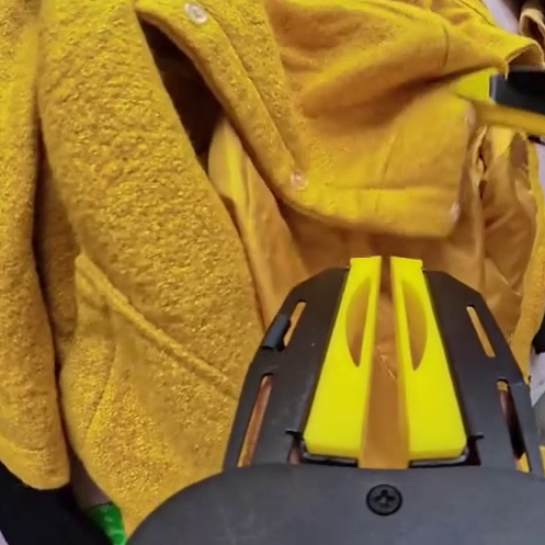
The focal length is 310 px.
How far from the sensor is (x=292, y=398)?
74mm

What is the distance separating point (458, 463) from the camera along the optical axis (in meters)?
0.053

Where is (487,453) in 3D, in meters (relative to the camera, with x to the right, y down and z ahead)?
(0.043, 0.041, 0.049)

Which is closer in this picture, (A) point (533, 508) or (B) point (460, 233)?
(A) point (533, 508)

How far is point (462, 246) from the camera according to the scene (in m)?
0.256

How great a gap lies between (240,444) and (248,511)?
0.021 meters

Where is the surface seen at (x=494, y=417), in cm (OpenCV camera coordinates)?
(4.9, 3.5, 5.4)

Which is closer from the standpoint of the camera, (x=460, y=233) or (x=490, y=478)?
(x=490, y=478)

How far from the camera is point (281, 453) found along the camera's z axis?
0.063 meters

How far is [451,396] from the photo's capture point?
63mm

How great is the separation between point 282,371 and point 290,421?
0.015 metres

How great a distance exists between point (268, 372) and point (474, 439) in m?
0.055

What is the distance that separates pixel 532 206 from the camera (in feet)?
0.878

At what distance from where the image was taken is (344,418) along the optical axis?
67mm

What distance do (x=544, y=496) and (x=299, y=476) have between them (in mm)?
48

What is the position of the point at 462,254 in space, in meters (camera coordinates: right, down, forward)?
(0.179, -0.017, 0.257)

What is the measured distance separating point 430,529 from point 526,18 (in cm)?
81.2

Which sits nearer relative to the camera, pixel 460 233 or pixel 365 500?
pixel 365 500

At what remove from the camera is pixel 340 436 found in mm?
63

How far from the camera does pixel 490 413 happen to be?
56 millimetres
